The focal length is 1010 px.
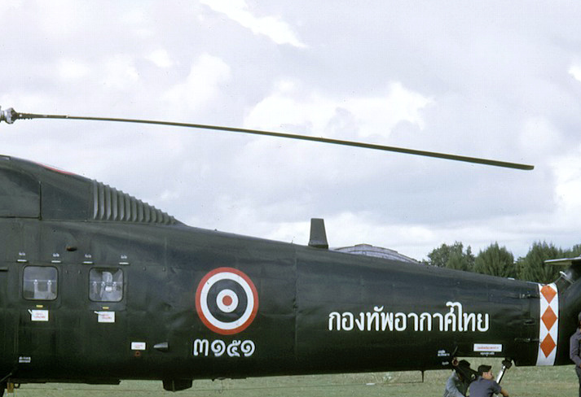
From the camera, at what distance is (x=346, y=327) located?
17989mm

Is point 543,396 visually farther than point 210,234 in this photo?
Yes

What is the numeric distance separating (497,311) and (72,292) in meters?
7.65

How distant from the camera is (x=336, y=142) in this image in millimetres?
16698

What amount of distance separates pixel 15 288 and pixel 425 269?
743 centimetres

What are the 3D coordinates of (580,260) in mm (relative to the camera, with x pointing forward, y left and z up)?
(19424, -5413, -1192)

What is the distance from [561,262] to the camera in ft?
63.5

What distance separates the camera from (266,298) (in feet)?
58.9

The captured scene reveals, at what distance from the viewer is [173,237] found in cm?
1829

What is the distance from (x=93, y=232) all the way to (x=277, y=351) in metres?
3.95

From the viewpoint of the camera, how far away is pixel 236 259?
18.2 meters

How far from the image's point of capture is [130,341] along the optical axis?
17.6 meters

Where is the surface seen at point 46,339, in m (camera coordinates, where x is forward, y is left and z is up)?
(17.34, 4.30, -2.48)

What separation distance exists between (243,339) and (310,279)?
1.63m

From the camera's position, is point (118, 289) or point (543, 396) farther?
point (543, 396)

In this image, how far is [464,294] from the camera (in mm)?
18495

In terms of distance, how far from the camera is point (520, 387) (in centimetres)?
2908

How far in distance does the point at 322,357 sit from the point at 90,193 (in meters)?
5.20

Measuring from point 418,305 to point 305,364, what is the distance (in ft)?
7.50

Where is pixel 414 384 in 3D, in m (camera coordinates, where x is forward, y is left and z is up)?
(30.31, -3.70, -5.59)
